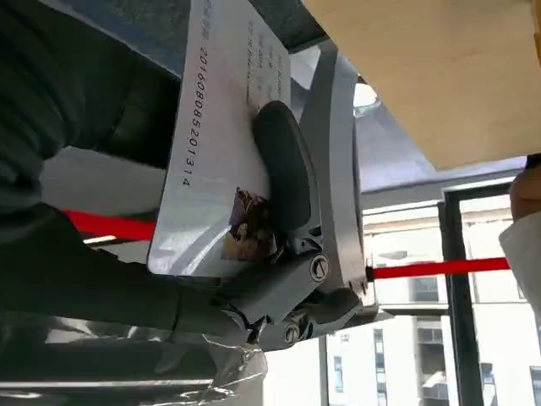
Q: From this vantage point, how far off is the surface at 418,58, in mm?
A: Approximately 289 millimeters.
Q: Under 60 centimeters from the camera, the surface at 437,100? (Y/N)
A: Y
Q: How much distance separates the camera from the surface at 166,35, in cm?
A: Its depth is about 143.9 centimeters.
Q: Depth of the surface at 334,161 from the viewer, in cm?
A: That's 126.7 centimeters.
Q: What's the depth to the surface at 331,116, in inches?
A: Maybe 50.4 inches.
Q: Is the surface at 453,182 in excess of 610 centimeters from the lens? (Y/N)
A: N
